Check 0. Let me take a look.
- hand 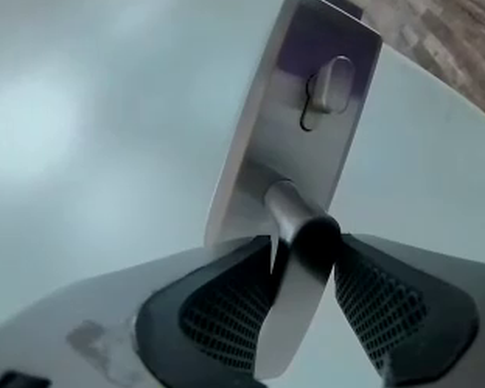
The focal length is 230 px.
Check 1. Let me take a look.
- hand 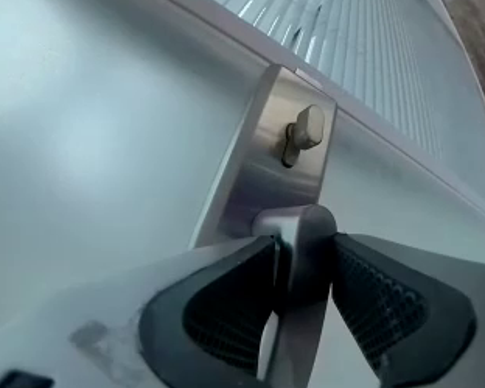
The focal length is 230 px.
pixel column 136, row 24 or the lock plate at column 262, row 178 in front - the lock plate at column 262, row 178
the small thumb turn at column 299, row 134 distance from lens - 12.7 cm
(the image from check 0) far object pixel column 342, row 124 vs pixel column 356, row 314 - pixel column 342, row 124
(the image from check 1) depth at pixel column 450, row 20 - 82.0 cm
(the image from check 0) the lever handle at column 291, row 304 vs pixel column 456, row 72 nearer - the lever handle at column 291, row 304
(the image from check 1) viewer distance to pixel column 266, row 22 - 24.1 cm
